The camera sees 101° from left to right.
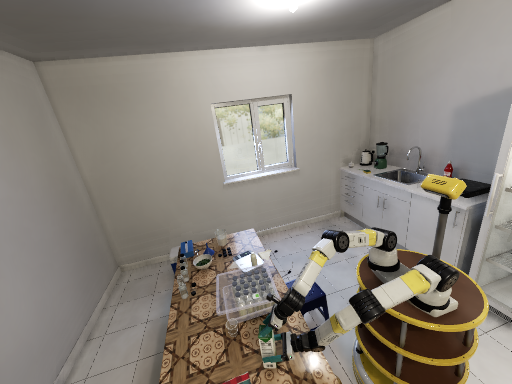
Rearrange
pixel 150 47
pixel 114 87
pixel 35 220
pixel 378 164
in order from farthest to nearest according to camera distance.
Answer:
pixel 378 164 → pixel 114 87 → pixel 150 47 → pixel 35 220

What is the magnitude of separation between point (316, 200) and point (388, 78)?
79.56 inches

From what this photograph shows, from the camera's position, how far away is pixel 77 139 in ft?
8.243

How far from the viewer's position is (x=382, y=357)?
1254 mm

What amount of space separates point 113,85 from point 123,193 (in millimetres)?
1303

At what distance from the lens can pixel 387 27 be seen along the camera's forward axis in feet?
8.777

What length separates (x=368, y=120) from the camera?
342.4 cm

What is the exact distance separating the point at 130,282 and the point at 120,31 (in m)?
2.842

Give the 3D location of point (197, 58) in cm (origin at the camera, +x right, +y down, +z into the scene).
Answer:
(-71.0, -162.0, 258.2)

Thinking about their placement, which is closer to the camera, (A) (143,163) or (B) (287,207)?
(A) (143,163)

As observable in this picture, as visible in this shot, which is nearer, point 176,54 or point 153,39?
point 153,39

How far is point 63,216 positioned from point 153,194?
3.122 ft

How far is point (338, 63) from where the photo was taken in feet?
9.953

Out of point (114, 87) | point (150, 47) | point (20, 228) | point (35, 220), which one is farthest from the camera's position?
point (114, 87)

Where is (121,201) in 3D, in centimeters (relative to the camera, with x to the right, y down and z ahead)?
(-179.3, 12.7, 283.5)

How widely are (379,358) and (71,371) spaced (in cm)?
247.8

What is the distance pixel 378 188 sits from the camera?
2790mm

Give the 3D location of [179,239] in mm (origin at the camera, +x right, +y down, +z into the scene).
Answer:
(-1150, 714, 3198)

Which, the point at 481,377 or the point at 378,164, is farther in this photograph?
the point at 378,164

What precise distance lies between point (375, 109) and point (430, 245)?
6.938ft

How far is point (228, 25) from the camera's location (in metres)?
1.999

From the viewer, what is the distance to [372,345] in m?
1.323

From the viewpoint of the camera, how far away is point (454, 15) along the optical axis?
2.129 m
